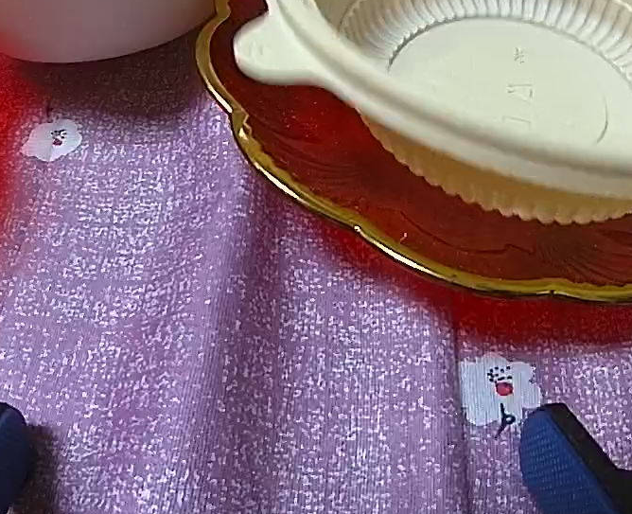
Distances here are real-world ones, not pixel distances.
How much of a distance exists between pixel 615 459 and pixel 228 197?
0.357 feet

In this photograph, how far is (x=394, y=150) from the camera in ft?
0.376

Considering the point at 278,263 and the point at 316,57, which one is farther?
the point at 278,263

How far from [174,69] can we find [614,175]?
0.132 meters

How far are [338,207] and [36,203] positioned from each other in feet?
0.262

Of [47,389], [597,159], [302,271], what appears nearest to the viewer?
[597,159]

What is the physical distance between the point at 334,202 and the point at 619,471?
75 millimetres

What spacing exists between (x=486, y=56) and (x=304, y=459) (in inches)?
4.94

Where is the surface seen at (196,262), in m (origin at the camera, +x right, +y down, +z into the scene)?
(-0.027, 0.001, 0.129)

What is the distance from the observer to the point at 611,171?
0.087 metres

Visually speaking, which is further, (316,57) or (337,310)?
(337,310)

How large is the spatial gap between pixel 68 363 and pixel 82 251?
2.9 centimetres

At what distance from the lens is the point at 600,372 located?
0.120 meters

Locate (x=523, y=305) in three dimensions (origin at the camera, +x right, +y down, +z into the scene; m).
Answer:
(0.048, 0.011, 0.129)

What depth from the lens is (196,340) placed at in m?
0.118

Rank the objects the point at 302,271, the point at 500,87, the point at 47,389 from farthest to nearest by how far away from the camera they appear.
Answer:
the point at 500,87
the point at 302,271
the point at 47,389

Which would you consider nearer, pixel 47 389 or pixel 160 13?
pixel 47 389

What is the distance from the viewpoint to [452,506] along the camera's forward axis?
0.335ft

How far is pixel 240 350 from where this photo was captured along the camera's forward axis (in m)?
0.118

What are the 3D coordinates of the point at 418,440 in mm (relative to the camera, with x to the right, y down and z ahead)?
(20, 36, 109)

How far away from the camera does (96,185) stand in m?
0.142

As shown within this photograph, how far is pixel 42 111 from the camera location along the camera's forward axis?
0.158m

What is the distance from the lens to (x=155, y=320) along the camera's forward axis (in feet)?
0.395
